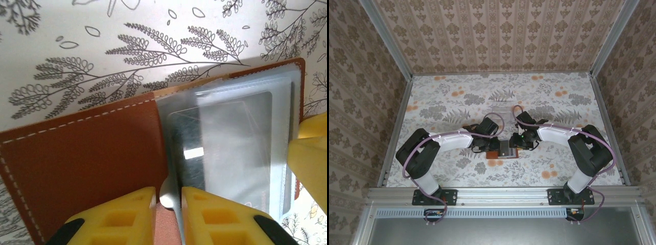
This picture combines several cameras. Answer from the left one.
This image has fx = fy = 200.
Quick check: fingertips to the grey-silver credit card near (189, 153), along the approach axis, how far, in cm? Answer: 0.8 centimeters forward.
